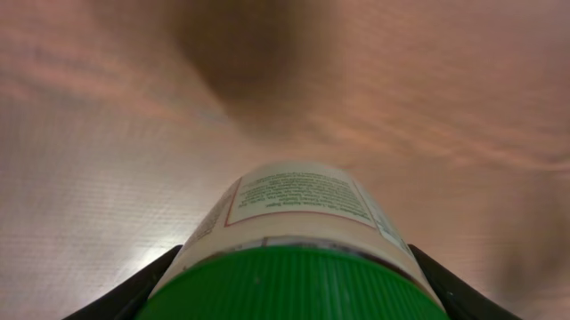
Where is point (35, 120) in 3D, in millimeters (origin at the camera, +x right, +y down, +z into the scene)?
(-147, -23, 167)

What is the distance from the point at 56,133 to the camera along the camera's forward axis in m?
0.171

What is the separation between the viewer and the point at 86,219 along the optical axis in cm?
18.5

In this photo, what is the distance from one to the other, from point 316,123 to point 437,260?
0.692 ft

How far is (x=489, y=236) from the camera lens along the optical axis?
1.094 ft

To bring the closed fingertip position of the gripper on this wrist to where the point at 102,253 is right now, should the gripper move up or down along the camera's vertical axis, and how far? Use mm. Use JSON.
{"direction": "down", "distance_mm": 29}

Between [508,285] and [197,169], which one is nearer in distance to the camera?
[197,169]

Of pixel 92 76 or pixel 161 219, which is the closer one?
pixel 92 76

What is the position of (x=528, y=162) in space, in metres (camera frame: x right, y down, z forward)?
(0.282, 0.002, 0.335)

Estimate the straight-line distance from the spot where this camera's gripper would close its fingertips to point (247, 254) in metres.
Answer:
0.039

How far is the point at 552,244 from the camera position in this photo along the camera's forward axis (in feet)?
1.252

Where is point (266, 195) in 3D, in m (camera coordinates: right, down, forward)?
(-0.006, 0.010, 0.082)

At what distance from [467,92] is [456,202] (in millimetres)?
113

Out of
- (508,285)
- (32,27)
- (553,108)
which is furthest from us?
(508,285)

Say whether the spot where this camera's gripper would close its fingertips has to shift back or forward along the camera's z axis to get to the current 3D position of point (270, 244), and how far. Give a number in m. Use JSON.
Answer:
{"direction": "back", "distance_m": 0.034}

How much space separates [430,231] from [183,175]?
24.9 cm

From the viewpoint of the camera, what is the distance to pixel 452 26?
0.262 m

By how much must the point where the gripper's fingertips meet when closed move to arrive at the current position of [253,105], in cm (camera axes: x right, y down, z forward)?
(-2.3, -7.4, 11.5)

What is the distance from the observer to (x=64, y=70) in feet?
0.550

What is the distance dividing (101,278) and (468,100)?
1.144ft

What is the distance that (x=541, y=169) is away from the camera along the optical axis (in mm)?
346

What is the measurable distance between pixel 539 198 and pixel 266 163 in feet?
1.170

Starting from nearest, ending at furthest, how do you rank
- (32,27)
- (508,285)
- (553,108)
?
(32,27) < (553,108) < (508,285)

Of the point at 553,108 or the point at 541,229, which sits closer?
the point at 553,108

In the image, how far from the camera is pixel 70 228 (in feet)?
0.599

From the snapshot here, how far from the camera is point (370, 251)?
64 mm

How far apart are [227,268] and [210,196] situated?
159 millimetres
